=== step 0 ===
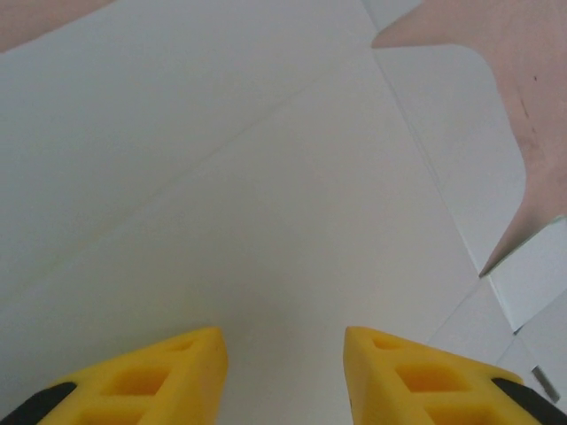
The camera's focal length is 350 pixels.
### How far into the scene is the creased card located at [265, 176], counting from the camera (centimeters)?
9.7 cm

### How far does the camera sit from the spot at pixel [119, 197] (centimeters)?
8.1 cm

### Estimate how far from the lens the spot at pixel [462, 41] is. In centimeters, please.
12.9 cm

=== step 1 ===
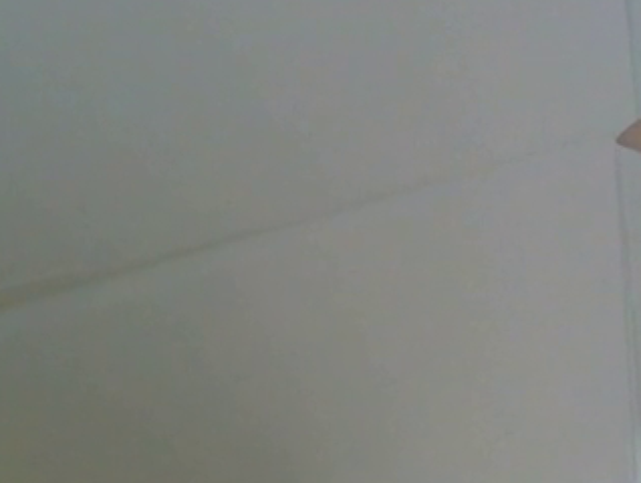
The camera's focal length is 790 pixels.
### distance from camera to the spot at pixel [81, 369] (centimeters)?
8.6 cm

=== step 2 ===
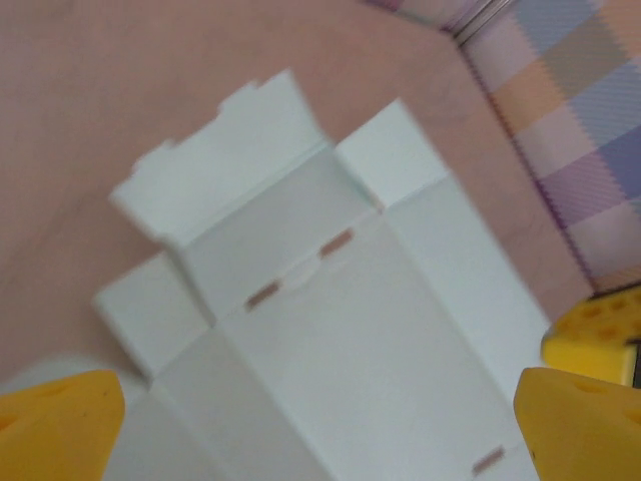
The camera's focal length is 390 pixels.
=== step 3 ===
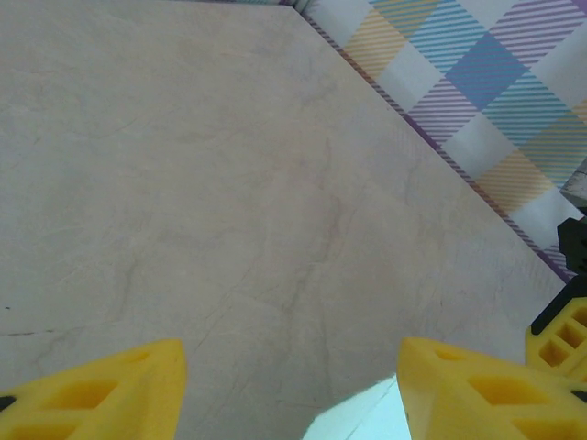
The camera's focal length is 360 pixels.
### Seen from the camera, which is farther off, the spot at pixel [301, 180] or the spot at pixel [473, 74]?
The spot at pixel [473, 74]

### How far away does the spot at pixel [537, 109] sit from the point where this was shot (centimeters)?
56.9 cm

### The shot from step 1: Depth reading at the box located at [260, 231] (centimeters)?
9.7 cm

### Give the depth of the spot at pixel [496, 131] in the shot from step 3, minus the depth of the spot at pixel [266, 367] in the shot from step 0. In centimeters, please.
50.8 cm

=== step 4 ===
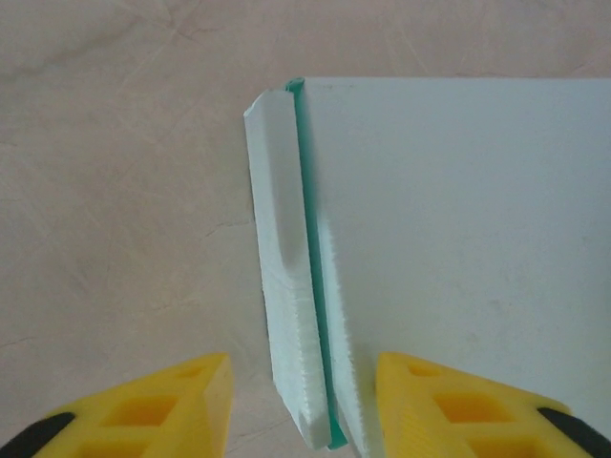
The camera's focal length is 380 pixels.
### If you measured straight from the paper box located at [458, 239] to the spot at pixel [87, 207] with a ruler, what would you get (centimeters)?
11.7 cm

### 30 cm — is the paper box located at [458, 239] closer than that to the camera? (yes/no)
Yes

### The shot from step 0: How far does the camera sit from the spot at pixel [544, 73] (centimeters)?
15.4 cm

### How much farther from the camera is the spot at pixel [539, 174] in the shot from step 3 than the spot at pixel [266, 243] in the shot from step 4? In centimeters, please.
48.5 cm

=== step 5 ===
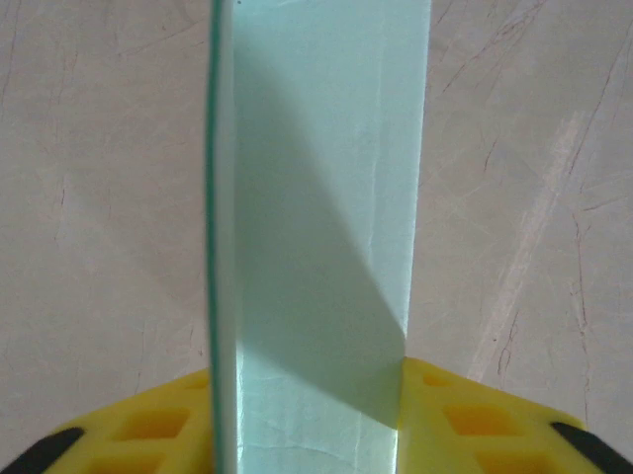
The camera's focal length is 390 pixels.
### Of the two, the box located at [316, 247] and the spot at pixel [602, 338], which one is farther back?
The spot at pixel [602, 338]

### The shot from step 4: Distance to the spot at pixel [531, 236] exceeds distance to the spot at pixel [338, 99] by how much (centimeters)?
2.4 cm

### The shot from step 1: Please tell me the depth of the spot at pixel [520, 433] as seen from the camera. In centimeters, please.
12.7 cm

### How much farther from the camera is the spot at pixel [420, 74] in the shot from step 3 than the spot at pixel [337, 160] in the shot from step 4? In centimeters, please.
53.1 cm

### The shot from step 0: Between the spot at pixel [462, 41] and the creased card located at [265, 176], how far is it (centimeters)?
9.7 cm

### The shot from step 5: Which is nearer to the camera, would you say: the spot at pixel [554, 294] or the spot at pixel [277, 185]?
The spot at pixel [277, 185]

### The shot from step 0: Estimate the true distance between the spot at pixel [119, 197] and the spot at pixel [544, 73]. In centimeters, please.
18.2 cm

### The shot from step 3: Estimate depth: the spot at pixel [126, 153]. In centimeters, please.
26.5 cm

